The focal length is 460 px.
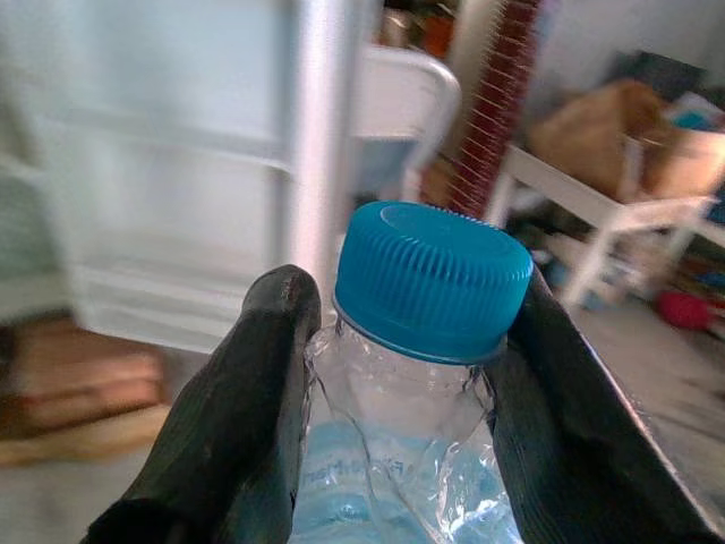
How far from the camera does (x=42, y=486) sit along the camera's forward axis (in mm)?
842

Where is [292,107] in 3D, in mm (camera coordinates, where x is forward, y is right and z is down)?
(578, -88, -200)

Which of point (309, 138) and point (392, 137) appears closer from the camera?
point (309, 138)

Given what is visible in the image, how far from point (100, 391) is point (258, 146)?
603 millimetres

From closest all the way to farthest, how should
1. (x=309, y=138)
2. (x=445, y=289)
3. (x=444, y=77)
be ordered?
(x=445, y=289), (x=309, y=138), (x=444, y=77)

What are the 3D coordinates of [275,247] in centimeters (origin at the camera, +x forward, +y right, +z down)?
(68.7, -13.0, -2.7)

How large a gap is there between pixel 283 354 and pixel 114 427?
977mm

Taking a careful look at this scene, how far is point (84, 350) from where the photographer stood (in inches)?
33.63

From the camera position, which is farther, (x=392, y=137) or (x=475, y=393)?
(x=392, y=137)

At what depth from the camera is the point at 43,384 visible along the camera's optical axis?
2.705 ft

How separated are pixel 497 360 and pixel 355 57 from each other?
1.748ft

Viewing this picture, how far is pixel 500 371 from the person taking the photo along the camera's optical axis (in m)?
0.076

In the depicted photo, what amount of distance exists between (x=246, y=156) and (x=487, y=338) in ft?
1.782

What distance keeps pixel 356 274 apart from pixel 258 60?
0.566 m

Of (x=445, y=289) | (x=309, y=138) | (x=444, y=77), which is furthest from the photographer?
(x=444, y=77)

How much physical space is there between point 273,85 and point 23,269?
0.676m

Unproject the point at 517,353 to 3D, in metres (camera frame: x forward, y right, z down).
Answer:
(0.072, 0.024, 0.014)

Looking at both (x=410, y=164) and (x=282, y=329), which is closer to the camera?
(x=282, y=329)

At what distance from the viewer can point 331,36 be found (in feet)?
1.607

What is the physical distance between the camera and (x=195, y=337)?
0.724m

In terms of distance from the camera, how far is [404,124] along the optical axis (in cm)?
85.9

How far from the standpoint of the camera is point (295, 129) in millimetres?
535

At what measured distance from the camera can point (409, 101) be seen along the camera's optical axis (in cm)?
81.4
